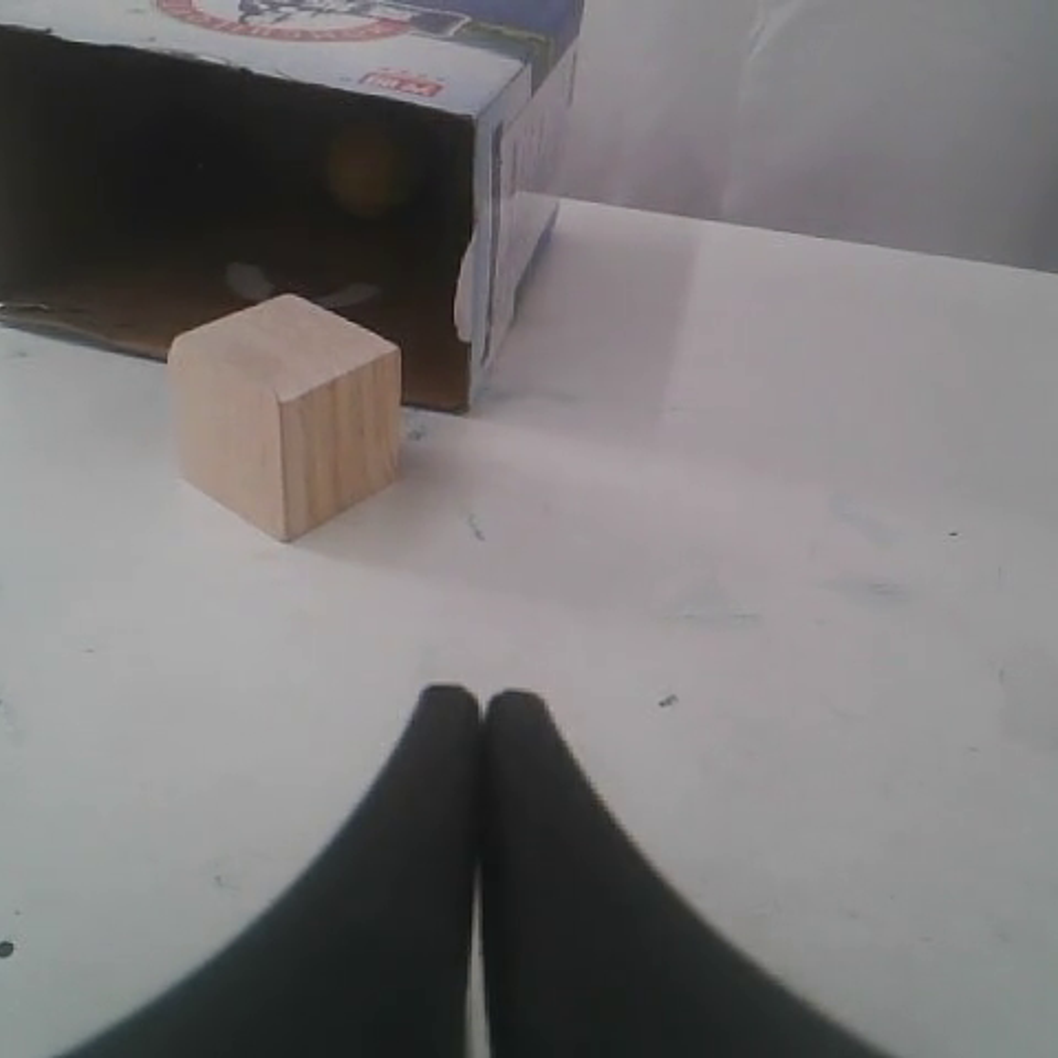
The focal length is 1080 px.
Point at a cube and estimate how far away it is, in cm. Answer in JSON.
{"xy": [281, 408], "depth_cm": 36.5}
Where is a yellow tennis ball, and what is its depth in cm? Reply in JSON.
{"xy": [364, 168], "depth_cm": 62.6}
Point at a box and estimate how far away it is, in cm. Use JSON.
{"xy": [521, 190], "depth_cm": 50.6}
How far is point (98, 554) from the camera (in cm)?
38.4
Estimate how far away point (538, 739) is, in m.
0.103
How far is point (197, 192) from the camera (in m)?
0.634
